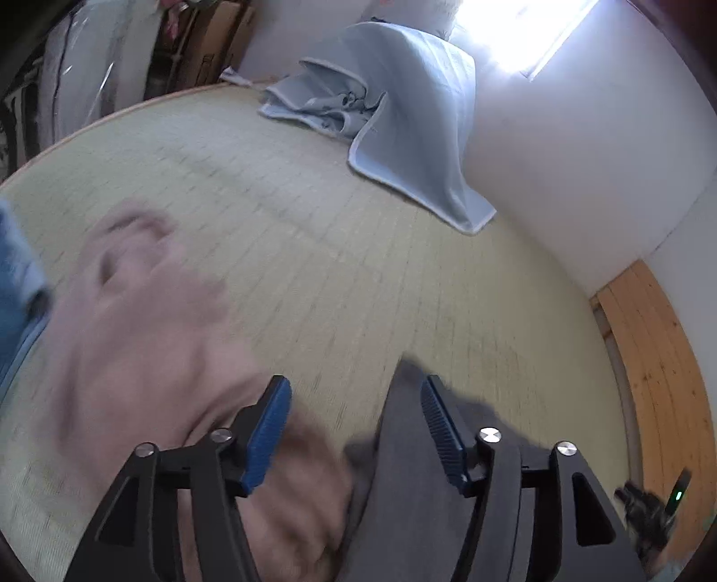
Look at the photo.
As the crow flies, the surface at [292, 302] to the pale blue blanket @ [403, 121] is 64.6 centimeters.
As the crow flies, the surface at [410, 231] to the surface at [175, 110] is 60.3 centimeters.
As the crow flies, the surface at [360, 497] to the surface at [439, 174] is 69.2 centimeters.
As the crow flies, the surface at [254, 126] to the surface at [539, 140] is 106.8 centimeters.
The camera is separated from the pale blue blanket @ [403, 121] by 66.5 centimeters.
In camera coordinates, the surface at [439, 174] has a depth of 64.5 centimeters.
